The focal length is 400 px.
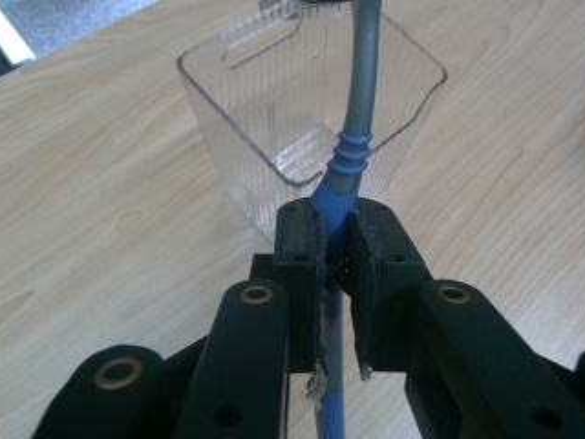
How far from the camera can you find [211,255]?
270 millimetres

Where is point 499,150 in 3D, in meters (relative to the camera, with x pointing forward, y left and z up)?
(0.315, -0.166, 0.055)

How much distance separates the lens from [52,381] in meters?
0.231

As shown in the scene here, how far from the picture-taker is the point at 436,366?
0.068 meters

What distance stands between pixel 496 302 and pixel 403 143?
0.123 meters

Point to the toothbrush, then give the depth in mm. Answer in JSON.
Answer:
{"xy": [355, 138], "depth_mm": 92}

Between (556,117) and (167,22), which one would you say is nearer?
(556,117)

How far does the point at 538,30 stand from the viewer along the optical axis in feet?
1.257

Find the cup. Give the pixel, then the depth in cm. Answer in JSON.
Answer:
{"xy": [309, 110], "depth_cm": 29.5}

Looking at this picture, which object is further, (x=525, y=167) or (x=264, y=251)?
(x=525, y=167)

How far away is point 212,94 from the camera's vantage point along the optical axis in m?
0.219

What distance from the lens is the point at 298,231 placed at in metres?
0.091

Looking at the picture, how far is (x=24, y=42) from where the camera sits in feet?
3.966

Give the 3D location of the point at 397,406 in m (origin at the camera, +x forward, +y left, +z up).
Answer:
(0.228, -0.061, -0.108)

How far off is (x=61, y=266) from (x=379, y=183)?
0.220 meters

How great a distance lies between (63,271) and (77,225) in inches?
1.33

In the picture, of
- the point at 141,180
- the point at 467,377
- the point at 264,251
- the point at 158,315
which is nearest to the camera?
the point at 467,377

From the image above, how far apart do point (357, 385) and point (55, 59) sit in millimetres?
366

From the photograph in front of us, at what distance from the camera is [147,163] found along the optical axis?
0.995ft
